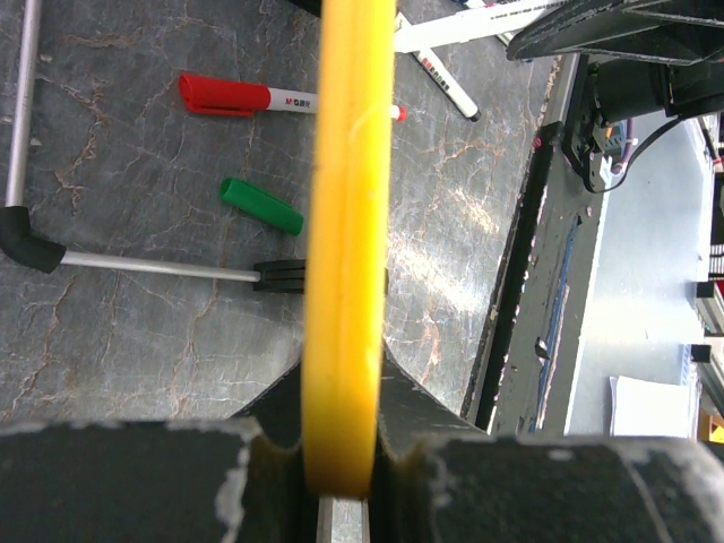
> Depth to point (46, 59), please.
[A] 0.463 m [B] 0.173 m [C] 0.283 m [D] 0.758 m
B
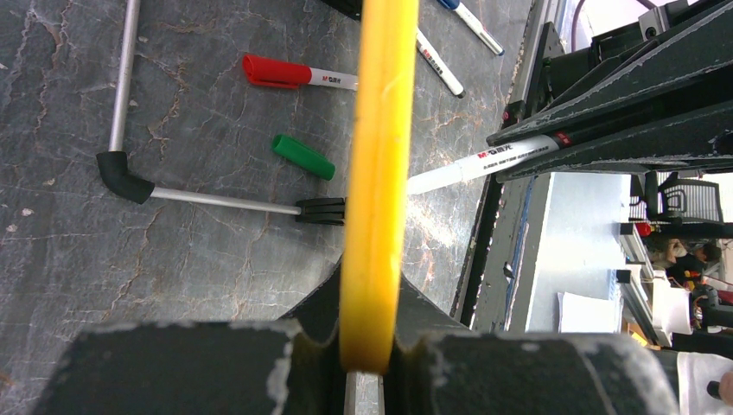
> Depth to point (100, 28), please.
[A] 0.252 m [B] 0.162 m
B
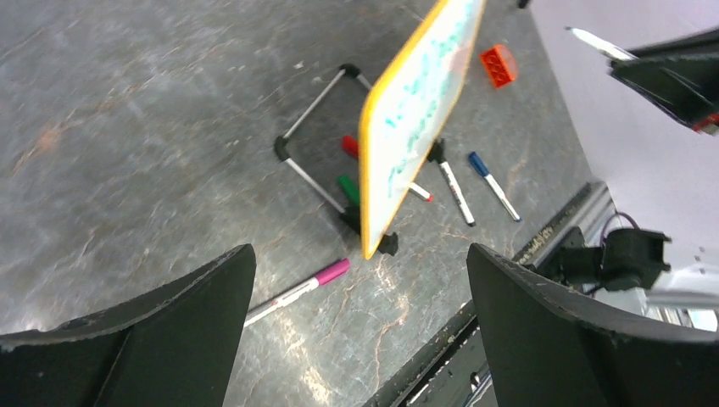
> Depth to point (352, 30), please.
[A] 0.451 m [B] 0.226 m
A
